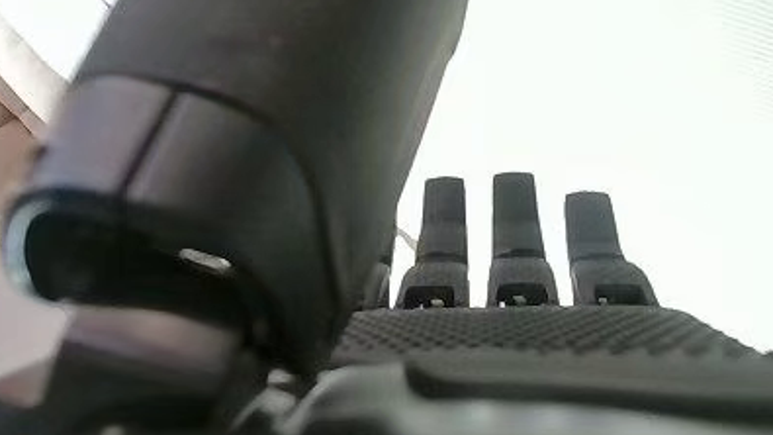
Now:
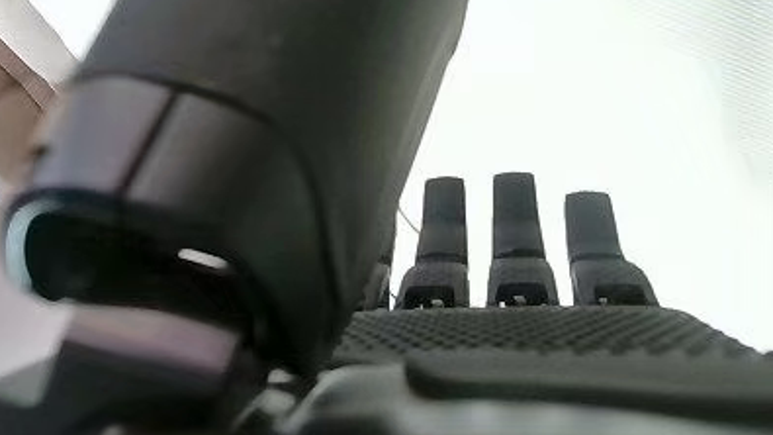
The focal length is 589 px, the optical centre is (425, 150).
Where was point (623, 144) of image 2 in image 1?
[702, 223]
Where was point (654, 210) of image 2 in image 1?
[741, 293]
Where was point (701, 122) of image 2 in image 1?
out of view
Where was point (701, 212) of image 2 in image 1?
out of view
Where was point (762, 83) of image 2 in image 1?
out of view
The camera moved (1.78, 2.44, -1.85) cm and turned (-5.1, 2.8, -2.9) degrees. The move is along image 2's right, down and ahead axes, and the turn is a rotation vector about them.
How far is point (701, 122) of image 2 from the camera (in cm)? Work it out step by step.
Match in image 1: out of view, so can't triangulate
Estimated depth ≈ 35.4 cm
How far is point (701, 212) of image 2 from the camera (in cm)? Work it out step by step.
Match in image 1: out of view, so can't triangulate
Estimated depth ≈ 39.2 cm
